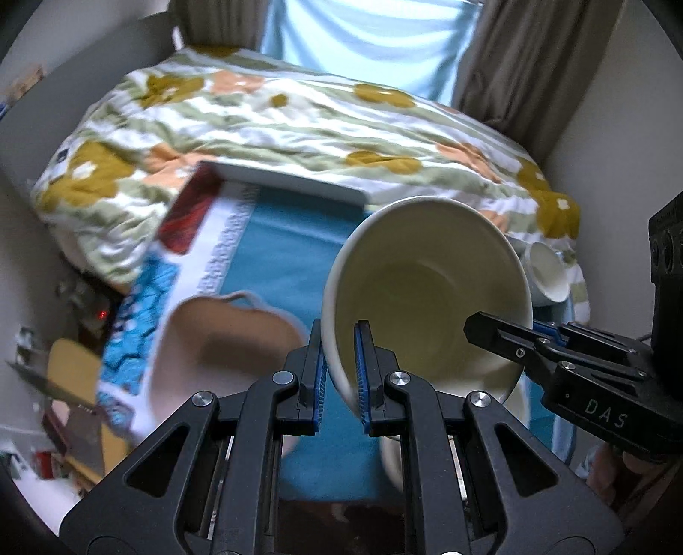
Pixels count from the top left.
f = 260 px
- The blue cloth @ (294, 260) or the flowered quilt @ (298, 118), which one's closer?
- The blue cloth
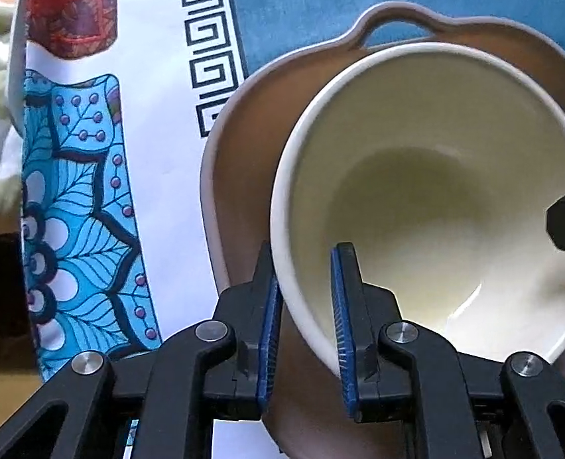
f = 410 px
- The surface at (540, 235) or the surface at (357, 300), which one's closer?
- The surface at (357, 300)
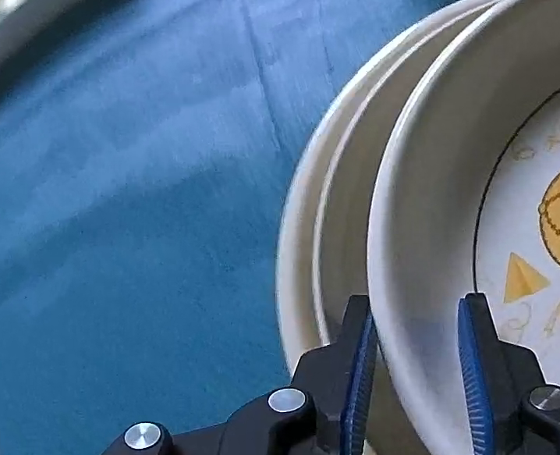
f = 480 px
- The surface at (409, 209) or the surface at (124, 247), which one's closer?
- The surface at (409, 209)
